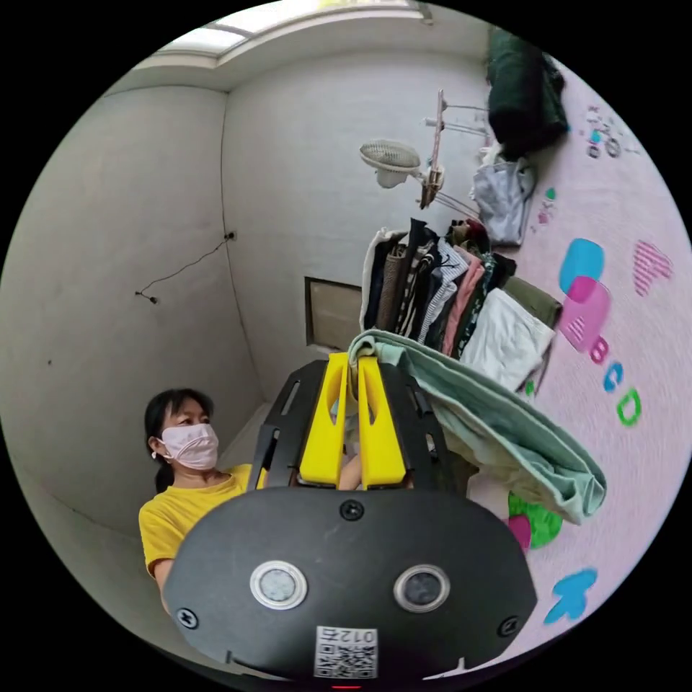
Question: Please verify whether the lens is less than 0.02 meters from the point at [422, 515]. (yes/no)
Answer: no

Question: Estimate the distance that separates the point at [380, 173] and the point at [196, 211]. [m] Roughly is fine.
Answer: 2.6 meters

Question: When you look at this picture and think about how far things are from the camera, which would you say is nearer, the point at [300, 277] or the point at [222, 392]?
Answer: the point at [300, 277]

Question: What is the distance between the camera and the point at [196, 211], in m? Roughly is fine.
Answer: 1.8 meters

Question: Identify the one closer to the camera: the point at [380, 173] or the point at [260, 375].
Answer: the point at [380, 173]

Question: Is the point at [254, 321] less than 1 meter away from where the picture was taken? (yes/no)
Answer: no

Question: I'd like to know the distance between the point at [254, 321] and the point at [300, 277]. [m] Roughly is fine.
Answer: 1.4 meters

